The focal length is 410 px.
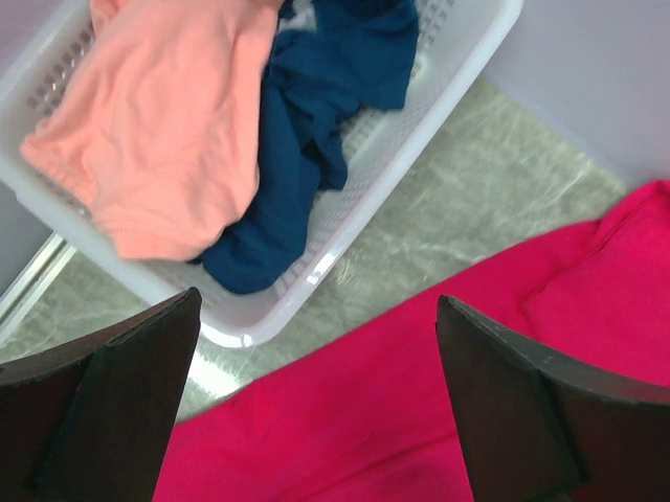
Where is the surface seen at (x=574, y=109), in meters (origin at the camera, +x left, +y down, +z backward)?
(-0.220, -0.132, -0.371)

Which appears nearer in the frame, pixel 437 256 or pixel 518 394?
pixel 518 394

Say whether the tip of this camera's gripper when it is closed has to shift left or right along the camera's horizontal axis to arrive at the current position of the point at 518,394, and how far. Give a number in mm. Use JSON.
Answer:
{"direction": "right", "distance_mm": 44}

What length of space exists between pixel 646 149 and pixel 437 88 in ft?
0.66

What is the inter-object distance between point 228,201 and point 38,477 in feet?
0.76

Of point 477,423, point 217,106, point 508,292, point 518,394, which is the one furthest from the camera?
point 508,292

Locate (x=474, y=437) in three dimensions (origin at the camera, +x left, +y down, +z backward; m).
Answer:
(-0.038, 0.049, -0.108)

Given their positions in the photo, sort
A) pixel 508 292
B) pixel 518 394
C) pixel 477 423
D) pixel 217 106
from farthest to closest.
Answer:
pixel 508 292 → pixel 217 106 → pixel 477 423 → pixel 518 394

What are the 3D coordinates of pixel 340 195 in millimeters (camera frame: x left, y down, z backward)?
(-7, -54, -375)

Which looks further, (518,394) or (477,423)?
(477,423)

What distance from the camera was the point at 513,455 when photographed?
0.09m

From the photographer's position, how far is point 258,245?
0.31 m

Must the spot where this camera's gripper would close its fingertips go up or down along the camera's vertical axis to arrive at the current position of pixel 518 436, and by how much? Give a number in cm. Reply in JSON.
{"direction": "down", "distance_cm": 2.0}

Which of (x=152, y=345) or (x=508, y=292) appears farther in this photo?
(x=508, y=292)

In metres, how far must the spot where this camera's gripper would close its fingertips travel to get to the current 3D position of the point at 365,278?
0.24

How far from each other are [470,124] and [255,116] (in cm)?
21.5

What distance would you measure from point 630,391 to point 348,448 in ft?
1.14

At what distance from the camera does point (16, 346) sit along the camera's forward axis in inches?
14.71

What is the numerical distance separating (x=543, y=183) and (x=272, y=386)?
32.3 centimetres

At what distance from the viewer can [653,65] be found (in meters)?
0.29

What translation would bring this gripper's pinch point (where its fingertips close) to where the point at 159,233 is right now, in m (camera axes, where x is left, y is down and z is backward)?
(0.108, -0.031, -0.119)

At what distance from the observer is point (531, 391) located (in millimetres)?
77

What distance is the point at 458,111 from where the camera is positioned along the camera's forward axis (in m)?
0.40

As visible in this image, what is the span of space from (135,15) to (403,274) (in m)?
0.29

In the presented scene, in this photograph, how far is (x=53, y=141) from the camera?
10.64 inches

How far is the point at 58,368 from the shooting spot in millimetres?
78

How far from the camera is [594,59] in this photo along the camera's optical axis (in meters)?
0.32
